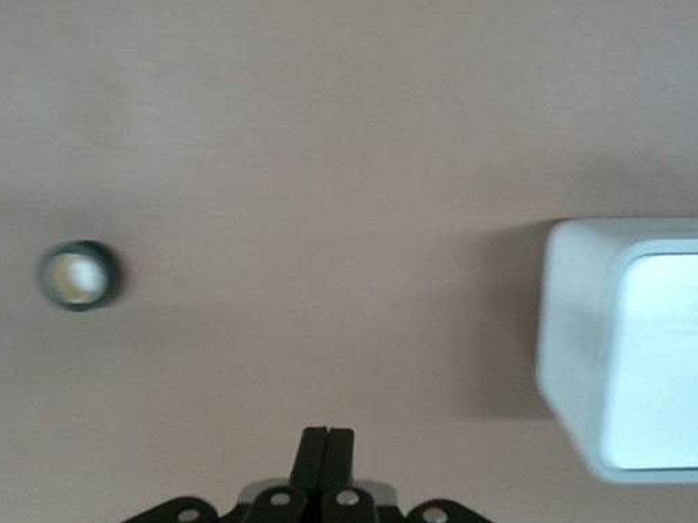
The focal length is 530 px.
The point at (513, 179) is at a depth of 15.0 inches.
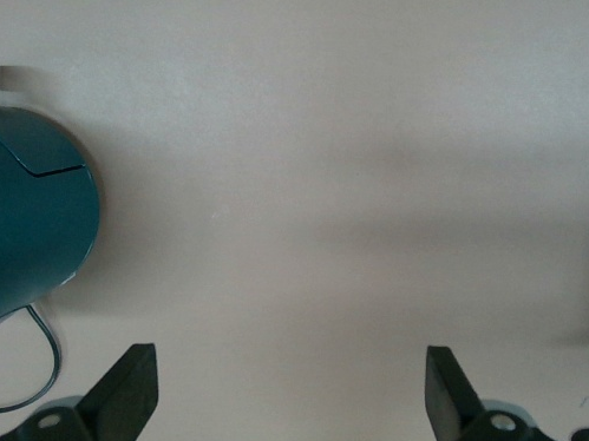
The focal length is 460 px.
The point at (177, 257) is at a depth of 23.2 inches.
